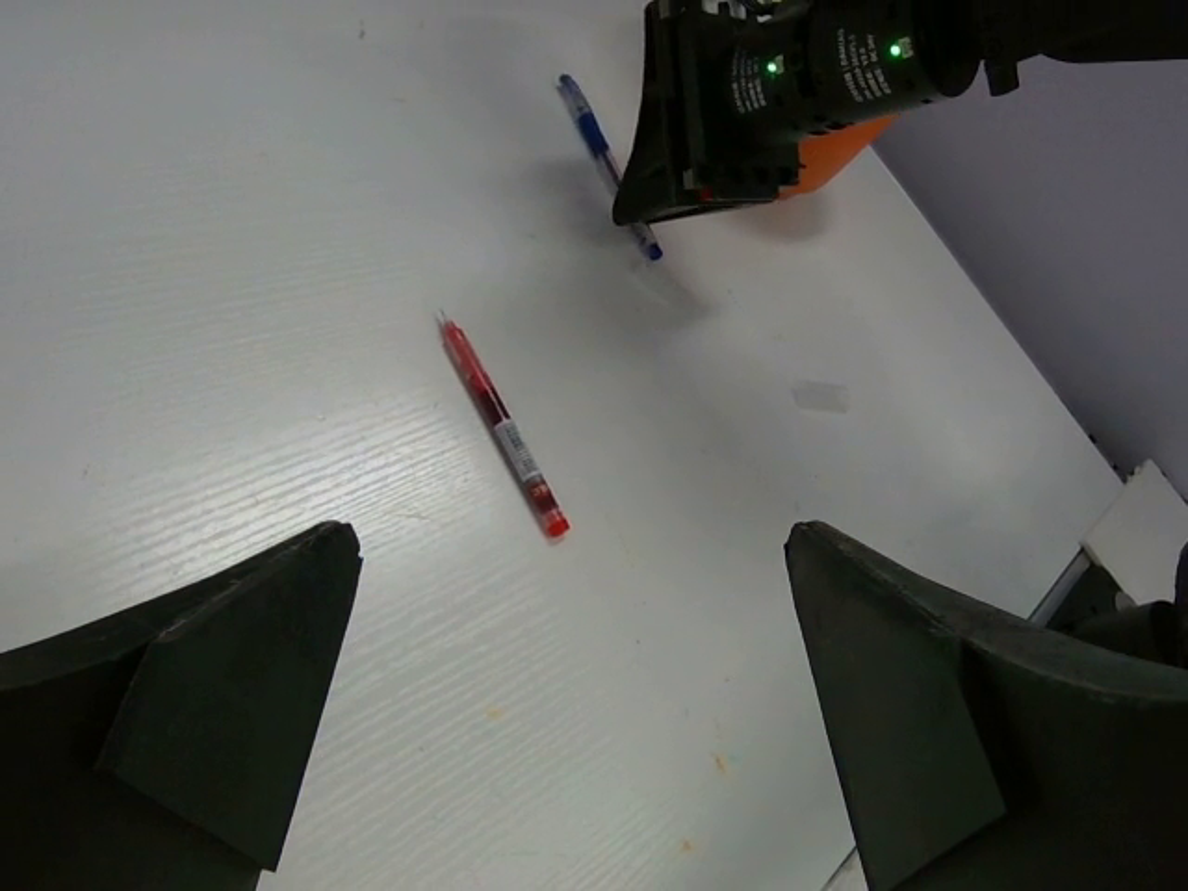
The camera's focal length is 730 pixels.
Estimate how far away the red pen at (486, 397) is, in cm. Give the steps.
Physical size ≈ 12.5 cm
Edges: (440, 311), (561, 535)
Size in pixels = √((561 − 440)² + (535 − 311)²) = 255 px
Distance from the camera = focal length × physical size ÷ size in pixels = 730 × 12.5 ÷ 255 = 35.8 cm
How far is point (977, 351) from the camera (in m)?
0.598
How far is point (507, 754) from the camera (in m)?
0.277
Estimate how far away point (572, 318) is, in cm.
39.5
